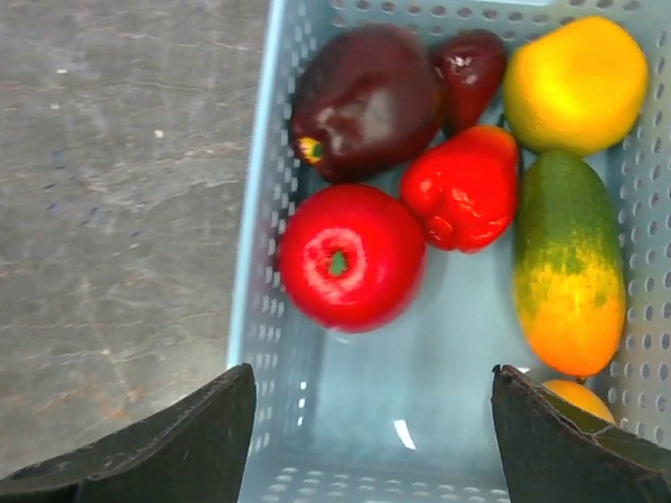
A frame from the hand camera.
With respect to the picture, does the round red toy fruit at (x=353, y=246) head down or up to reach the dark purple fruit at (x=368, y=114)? up
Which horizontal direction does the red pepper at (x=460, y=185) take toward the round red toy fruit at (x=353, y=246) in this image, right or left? left
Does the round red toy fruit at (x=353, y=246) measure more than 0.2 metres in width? nope
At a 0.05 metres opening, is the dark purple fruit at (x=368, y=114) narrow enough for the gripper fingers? nope
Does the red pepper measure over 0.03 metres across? yep
